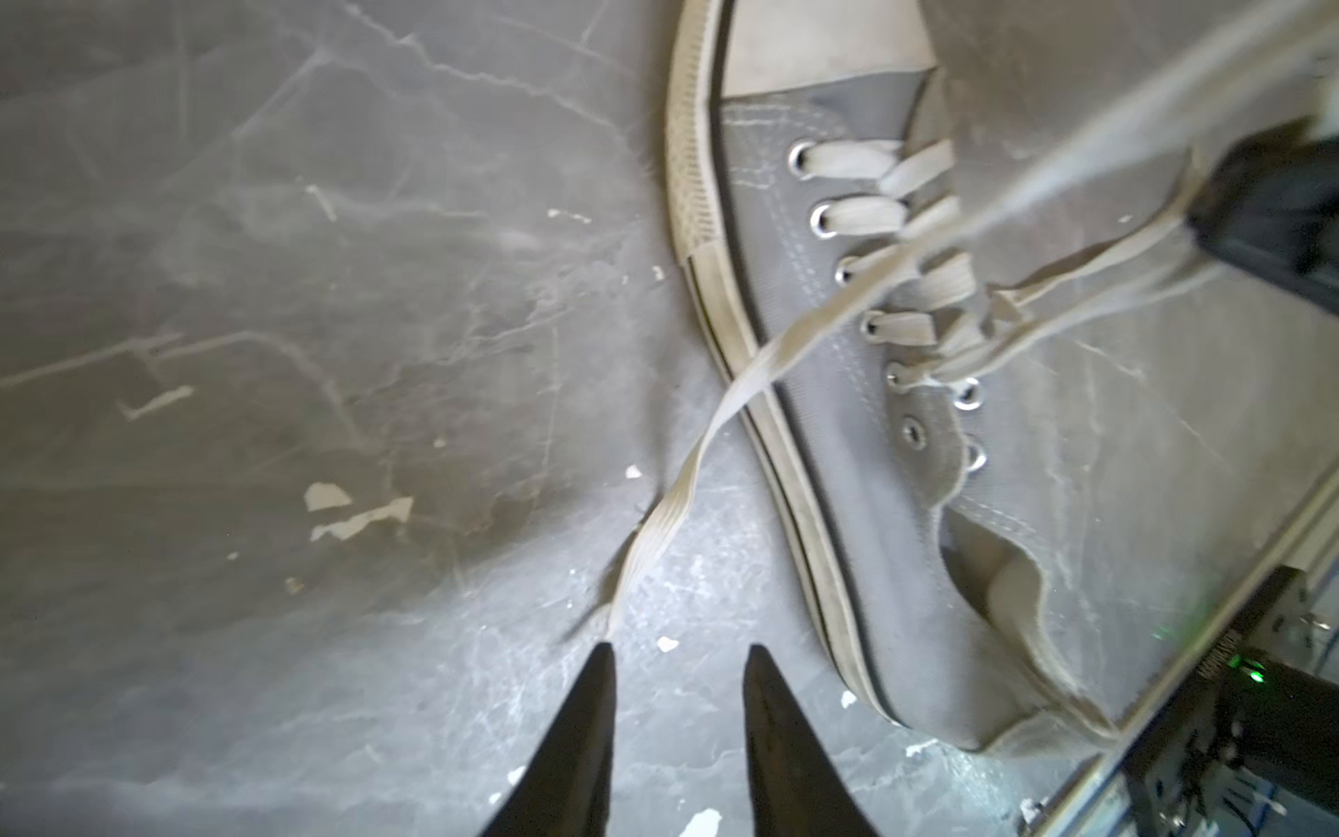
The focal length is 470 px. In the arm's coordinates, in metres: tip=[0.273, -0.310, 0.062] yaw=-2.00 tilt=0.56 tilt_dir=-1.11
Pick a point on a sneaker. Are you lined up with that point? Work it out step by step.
Sneaker: pixel (936, 492)
Spot straight below the gripper: (607, 569)
Offset right in the image ≈ 0.079 m
Offset up in the image ≈ 0.027 m
Image right, in the arm's axes = (cos(yaw), sin(yaw)) = (cos(-2.00), sin(-2.00)) = (-0.416, -0.909)
Image up, in the arm's axes = (-sin(yaw), cos(yaw)) = (0.909, -0.416)
Move = offset right · image right + offset up · image up = 0.079 · (-0.416, -0.909) + 0.027 · (0.909, -0.416) = (-0.008, -0.083) m
Target = tip + move = (0.273, -0.310) + (-0.008, -0.083) = (0.265, -0.393) m
Length of the move = √((-0.008)² + (-0.083)²) = 0.083 m
Lined up (within 0.02 m)? 0.083 ≥ 0.02, so no
